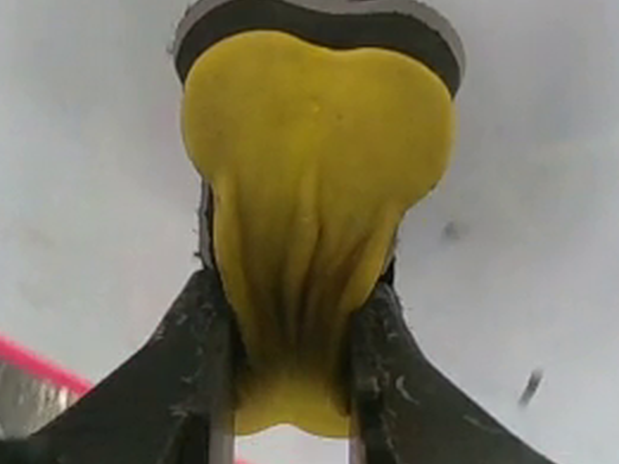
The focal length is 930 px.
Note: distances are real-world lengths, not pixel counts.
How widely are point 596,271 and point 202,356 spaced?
89mm

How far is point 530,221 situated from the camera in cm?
17.2

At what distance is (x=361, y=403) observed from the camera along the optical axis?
0.10m

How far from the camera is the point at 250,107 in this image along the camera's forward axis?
11.2 cm

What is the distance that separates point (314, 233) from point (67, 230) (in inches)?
4.17

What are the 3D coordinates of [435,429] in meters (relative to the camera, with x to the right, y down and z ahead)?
(0.012, 0.019, 0.091)

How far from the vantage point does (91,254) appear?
0.687 feet

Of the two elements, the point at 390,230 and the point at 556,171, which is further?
the point at 556,171

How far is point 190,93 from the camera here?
0.365 feet

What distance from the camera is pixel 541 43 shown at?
0.15 meters

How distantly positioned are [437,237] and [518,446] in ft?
0.30

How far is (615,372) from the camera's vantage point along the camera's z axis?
179mm

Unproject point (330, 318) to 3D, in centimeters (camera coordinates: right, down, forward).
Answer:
(0.3, 1.2, 12.5)

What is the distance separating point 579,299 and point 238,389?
0.08 meters

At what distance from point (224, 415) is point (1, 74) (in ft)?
0.37

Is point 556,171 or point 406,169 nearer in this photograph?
point 406,169

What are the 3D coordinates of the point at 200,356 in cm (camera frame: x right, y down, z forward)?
(-1.3, 1.5, 11.3)

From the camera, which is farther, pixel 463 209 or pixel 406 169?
pixel 463 209

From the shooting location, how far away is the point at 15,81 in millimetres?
194

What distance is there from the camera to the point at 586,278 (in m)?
0.17

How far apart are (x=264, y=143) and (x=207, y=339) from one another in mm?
26
